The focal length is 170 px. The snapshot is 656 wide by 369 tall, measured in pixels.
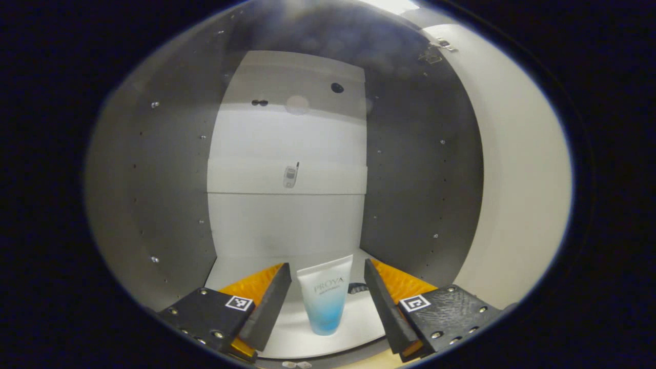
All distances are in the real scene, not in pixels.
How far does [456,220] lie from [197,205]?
1.347 ft

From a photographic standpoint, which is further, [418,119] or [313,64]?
[313,64]

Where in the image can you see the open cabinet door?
[517,169]

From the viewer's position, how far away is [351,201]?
39.1 centimetres

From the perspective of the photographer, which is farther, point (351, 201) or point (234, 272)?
point (351, 201)

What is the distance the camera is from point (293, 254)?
0.347m

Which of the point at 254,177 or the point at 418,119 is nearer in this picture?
the point at 418,119

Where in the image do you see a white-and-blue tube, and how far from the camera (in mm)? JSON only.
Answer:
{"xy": [324, 300], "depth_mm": 110}

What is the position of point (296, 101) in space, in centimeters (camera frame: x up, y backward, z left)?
(22.6, -33.0, 7.2)

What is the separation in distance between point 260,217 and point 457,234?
35.7 cm

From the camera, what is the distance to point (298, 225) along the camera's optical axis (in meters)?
0.345

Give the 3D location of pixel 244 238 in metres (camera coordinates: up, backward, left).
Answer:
(-0.127, -0.301, 0.177)

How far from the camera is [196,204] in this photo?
0.678ft

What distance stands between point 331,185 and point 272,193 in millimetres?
131

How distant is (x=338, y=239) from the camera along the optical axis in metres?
0.387

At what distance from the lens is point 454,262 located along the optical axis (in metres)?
0.162

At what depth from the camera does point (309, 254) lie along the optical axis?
1.179 ft

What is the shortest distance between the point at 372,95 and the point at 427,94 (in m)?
0.188

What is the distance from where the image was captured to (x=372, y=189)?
14.91 inches
